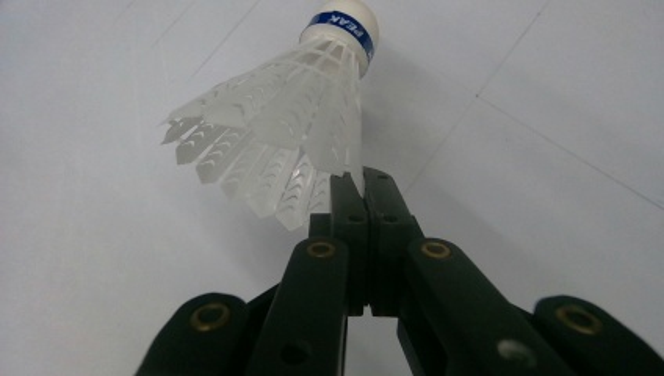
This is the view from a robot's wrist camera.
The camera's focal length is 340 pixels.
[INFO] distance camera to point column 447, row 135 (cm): 15
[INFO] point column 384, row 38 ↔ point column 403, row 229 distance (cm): 12
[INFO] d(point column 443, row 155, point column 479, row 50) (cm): 5
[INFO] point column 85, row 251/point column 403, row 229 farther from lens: point column 85, row 251
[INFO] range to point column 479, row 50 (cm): 16
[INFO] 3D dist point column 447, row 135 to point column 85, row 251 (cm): 18
